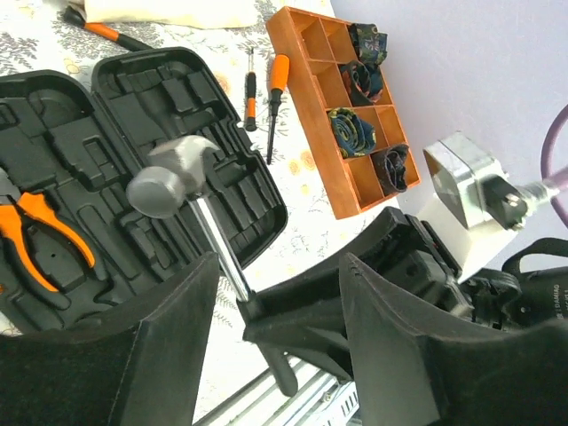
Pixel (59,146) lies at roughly 293 millimeters from the camera.
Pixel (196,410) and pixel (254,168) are 283 millimeters apart.
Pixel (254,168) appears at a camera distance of 447 millimeters.
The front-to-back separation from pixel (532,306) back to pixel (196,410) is 147 millimeters.
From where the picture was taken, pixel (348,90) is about 596 millimeters away.
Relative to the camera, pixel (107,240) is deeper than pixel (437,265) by 134 millimeters.
